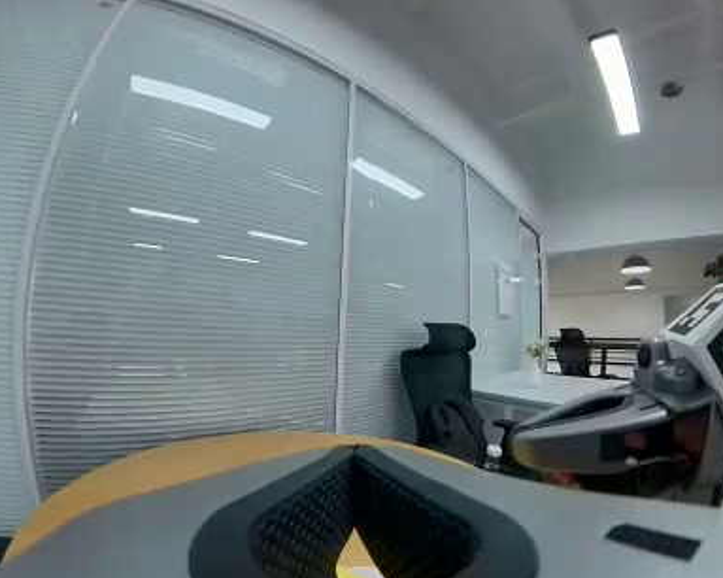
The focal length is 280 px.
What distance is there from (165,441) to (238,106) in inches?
47.18

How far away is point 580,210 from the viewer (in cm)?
302.3

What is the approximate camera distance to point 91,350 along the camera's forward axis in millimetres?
601

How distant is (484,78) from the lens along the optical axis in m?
2.364

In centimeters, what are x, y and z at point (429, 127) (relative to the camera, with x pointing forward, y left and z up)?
(172.3, -44.4, 105.7)

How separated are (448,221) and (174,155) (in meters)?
1.513

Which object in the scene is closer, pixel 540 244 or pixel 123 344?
pixel 123 344

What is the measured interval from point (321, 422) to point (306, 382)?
0.186m

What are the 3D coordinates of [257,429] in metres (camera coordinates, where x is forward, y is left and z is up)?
(0.897, 0.366, -0.494)

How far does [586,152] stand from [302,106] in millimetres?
3668

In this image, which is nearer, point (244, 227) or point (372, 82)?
point (244, 227)

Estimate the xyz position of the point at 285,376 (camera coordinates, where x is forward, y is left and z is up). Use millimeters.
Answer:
(990, 277, -321)

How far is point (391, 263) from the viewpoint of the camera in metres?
1.382

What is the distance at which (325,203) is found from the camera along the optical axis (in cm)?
117.0

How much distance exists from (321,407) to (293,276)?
0.529 metres

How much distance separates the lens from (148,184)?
736 mm

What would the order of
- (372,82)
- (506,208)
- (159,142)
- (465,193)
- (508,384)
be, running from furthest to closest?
(506,208) → (465,193) → (508,384) → (372,82) → (159,142)

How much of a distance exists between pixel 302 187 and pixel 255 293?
18.40 inches

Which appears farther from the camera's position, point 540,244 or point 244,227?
point 540,244

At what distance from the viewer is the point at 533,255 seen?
10.109 feet

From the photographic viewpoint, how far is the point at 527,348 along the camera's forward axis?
1.651 meters

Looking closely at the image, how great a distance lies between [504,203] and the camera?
2.506 metres

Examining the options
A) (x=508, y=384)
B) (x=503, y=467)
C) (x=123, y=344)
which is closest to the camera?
(x=123, y=344)
